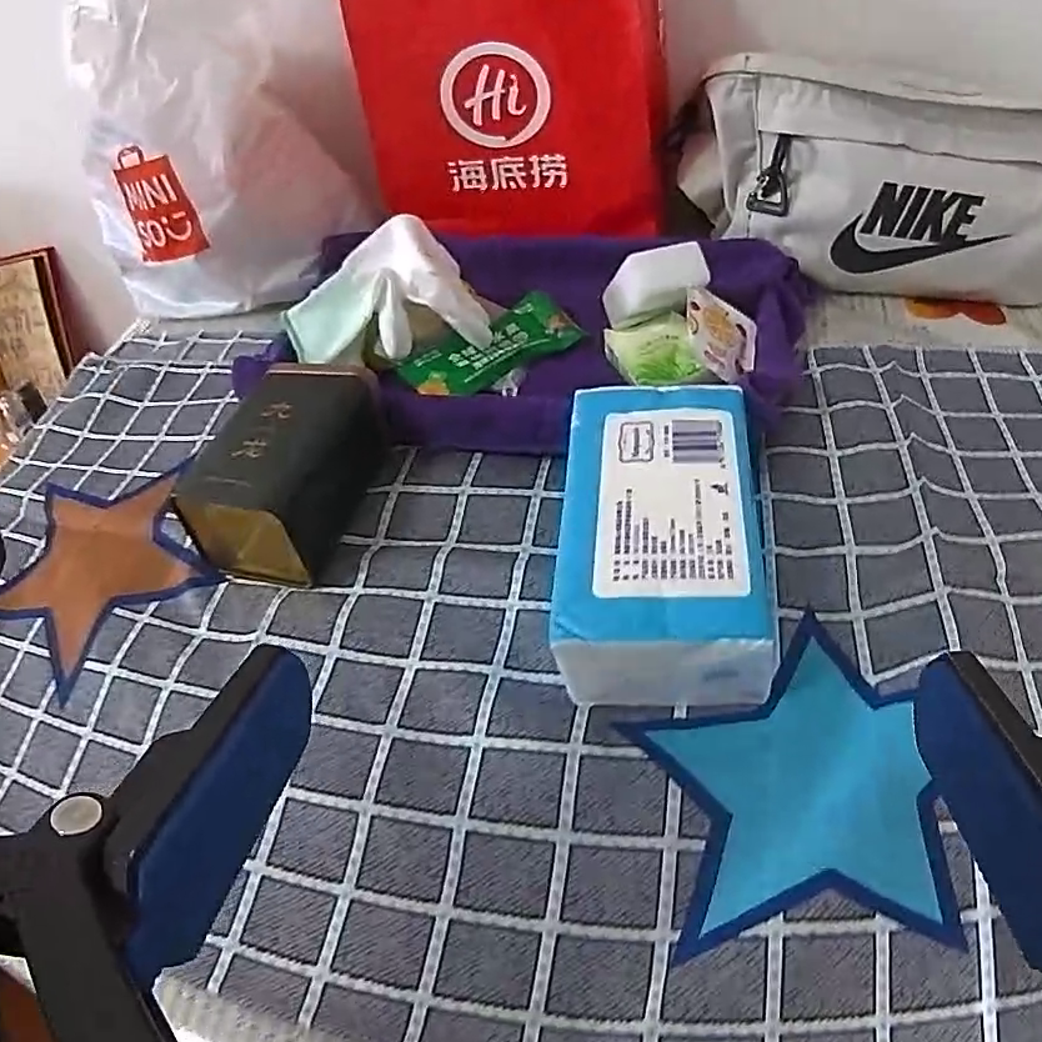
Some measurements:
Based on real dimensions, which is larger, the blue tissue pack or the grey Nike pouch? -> the grey Nike pouch
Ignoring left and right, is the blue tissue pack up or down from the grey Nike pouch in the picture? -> down
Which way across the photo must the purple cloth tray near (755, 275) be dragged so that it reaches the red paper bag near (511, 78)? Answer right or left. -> left
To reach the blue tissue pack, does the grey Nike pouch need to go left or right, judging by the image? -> left
